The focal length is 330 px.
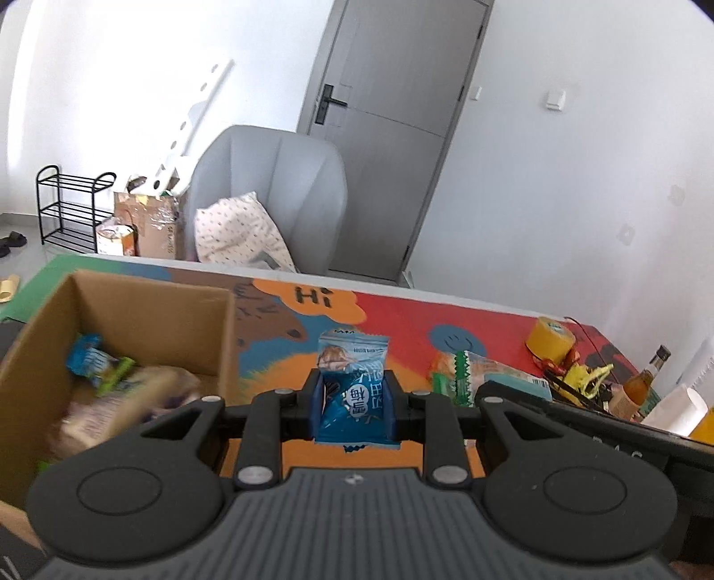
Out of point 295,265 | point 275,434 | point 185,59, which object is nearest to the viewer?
point 275,434

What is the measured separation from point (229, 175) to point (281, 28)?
3.753ft

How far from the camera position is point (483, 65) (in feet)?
4.656

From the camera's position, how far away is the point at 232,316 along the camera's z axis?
0.230 m

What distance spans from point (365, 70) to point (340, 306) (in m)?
1.621

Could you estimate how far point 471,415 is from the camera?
0.094m

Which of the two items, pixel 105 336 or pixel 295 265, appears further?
pixel 295 265

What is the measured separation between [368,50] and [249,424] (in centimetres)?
193.7

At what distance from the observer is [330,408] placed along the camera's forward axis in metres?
0.127

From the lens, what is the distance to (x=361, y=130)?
168.5cm

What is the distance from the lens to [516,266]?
115.2 centimetres

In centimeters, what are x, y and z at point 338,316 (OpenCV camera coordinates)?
(-2.0, 2.3, 44.6)

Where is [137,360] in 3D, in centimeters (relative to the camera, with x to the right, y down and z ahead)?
(-19.9, 5.7, 25.6)

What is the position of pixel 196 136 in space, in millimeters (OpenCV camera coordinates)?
(-869, -903, 1534)

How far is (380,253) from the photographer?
2126 mm

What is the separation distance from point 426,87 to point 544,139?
34.58 inches

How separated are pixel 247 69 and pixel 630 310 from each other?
6.399 feet

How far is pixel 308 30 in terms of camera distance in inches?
52.32

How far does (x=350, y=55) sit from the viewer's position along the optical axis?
1437 mm

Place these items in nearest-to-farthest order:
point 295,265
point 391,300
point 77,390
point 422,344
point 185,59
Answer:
point 77,390
point 422,344
point 391,300
point 295,265
point 185,59

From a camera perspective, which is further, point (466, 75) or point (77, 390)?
point (466, 75)

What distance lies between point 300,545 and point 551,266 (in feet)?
3.792

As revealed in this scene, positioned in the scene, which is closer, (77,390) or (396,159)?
(77,390)
